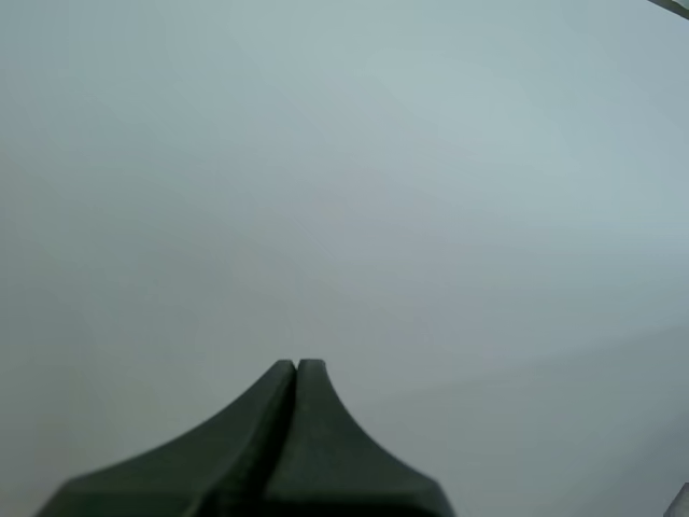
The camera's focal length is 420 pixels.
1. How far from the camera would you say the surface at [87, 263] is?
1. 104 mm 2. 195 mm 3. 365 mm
3.
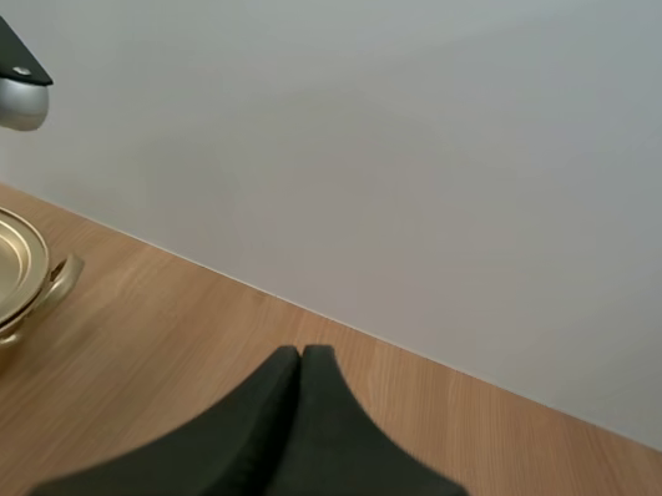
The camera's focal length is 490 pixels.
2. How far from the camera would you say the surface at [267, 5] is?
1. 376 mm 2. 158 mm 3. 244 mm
1.
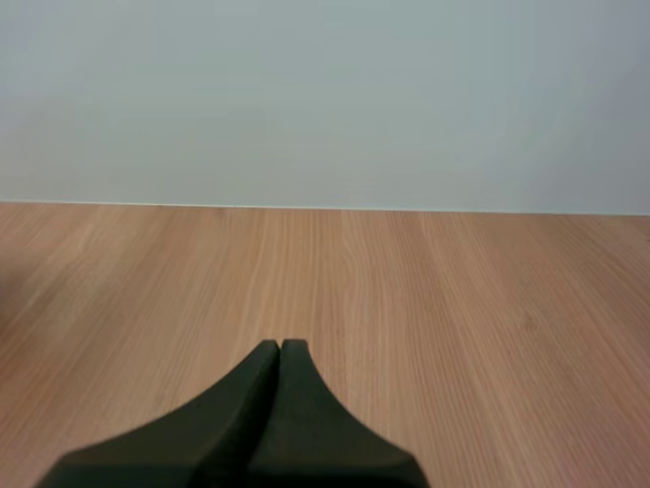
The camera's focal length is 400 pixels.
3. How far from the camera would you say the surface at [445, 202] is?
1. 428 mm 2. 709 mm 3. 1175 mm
1.
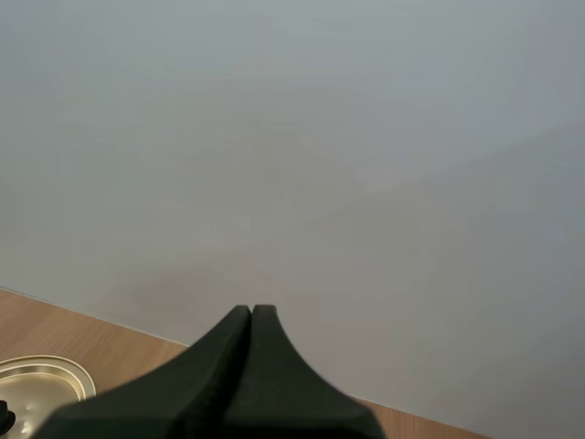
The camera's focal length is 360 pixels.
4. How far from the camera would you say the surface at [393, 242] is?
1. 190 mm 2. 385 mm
2.
